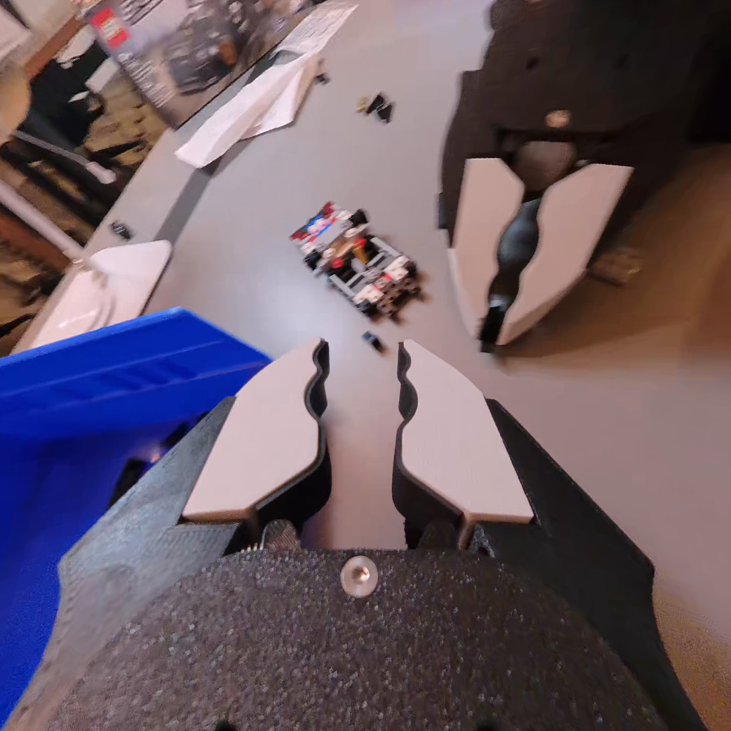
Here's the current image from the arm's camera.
the blue bin at 118,379 range from camera = 19.7 centimetres
farther item, the grey table at 253,253 vs the brick model at 356,263 = The grey table
more distant: the spot at pixel 413,442 or the spot at pixel 4,616 = The spot at pixel 4,616
the spot at pixel 529,213 depth (from camera) = 22.2 centimetres
farthest of the spot at pixel 161,123 and the spot at pixel 526,80 = The spot at pixel 161,123
range to the spot at pixel 316,198 = 31.3 centimetres
the brick model at 356,263 → the spot at pixel 526,80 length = 14.8 centimetres
the blue bin at 118,379 → the grey table at 253,253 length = 17.4 centimetres
